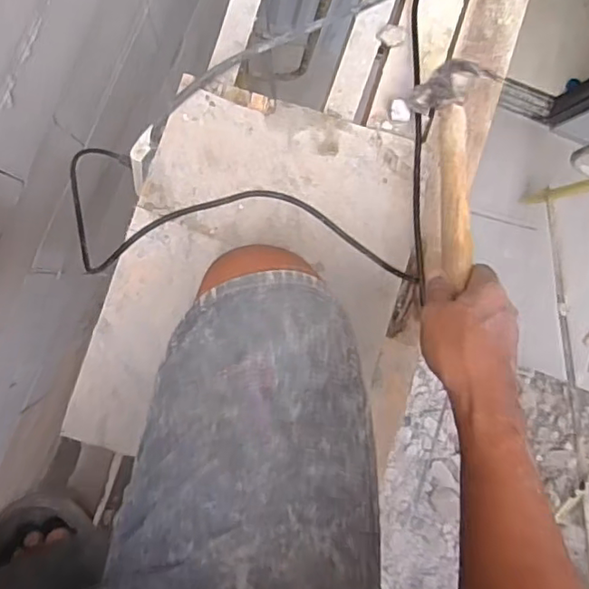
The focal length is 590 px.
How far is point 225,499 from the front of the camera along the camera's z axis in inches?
17.02

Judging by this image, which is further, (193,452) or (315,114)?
(315,114)

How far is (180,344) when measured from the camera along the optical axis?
0.487 metres

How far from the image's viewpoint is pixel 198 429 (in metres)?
0.452

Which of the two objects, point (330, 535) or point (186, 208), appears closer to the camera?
point (330, 535)

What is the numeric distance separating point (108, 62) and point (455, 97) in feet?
2.550

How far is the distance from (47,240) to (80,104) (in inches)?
11.77

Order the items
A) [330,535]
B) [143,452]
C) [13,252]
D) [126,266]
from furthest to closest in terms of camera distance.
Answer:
[13,252] > [126,266] > [143,452] > [330,535]

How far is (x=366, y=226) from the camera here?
0.679 metres

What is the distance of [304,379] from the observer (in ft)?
1.480

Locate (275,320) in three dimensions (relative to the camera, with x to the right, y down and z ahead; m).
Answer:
(-0.017, 0.017, 0.459)

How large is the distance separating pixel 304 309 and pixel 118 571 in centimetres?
24.1

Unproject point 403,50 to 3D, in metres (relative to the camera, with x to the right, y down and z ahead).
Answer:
(0.129, -0.294, 0.682)

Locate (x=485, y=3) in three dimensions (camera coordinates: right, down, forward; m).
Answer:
(0.230, -0.356, 0.694)

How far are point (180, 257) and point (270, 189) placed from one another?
129 mm

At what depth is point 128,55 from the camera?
118.7 cm

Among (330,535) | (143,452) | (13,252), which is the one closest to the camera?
(330,535)

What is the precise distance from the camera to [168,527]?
1.453ft

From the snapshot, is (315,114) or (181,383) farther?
(315,114)

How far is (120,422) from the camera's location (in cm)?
66.3

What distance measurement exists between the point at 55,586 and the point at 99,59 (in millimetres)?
850

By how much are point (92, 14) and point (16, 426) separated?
111.6 centimetres

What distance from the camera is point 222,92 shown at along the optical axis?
25.65 inches
